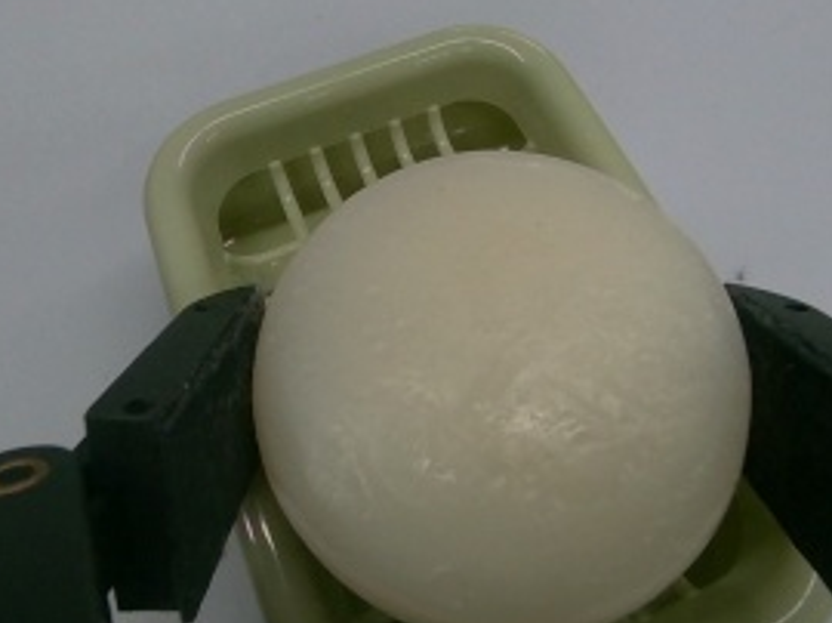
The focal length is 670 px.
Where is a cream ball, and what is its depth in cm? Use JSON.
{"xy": [503, 371], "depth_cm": 7.3}
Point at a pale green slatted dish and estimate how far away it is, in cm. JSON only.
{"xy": [466, 90], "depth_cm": 13.9}
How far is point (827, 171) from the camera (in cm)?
15.9
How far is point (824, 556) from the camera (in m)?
0.08
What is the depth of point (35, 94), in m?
0.17
